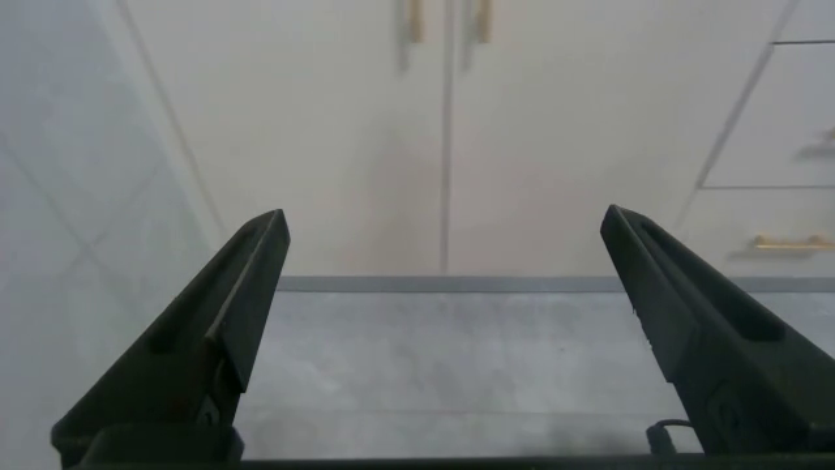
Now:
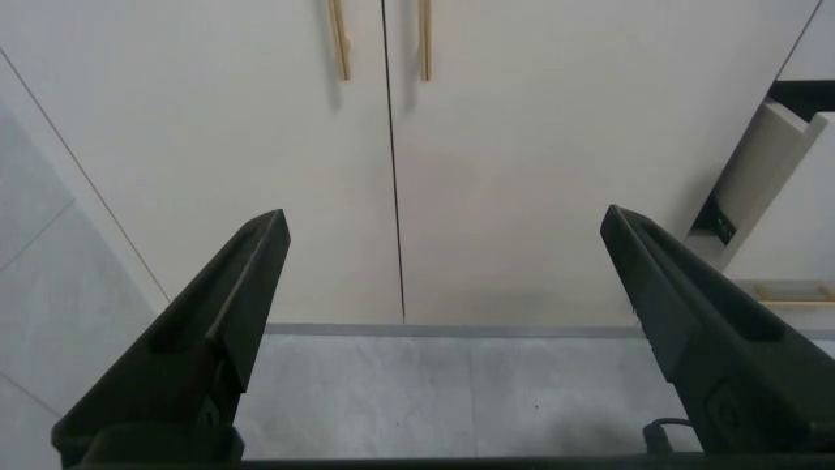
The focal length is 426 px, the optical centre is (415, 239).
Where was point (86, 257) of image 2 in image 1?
[171, 209]
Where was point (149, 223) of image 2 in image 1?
[227, 178]
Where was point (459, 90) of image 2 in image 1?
[510, 52]
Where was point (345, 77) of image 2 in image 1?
[415, 40]
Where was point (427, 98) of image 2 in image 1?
[482, 60]
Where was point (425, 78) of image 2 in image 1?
[483, 41]
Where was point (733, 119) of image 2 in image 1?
[738, 76]
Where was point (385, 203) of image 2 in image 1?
[438, 155]
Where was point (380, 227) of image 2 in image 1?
[431, 179]
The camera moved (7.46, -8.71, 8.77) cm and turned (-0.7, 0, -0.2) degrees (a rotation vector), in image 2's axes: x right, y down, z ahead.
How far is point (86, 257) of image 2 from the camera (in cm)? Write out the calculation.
In image 1: (171, 209)
Lens distortion: small
Corrected for the turn = (171, 209) rotated by (0.7, 0, 0.2) degrees = (171, 203)
Parallax in x = 171 − 86 = 85 px
Pixels from centre = 171 − 415 = -244 px
Depth = (focal length × move right − pixels from centre × move ahead) ÷ parallax = (426 × 7.46 − (-244) × 8.77) ÷ 85 = (3177.96 − (-2139.88)) ÷ 85 = 5317.84 ÷ 85 = 62.6 cm
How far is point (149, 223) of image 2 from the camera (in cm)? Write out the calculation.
In image 1: (227, 178)
Lens distortion: small
Corrected for the turn = (227, 178) rotated by (0.7, 0, 0.2) degrees = (227, 172)
Parallax in x = 227 − 149 = 78 px
Pixels from centre = 227 − 415 = -188 px
Depth = (focal length × move right − pixels from centre × move ahead) ÷ parallax = (426 × 7.46 − (-188) × 8.77) ÷ 78 = (3177.96 − (-1648.76)) ÷ 78 = 4826.72 ÷ 78 = 61.9 cm
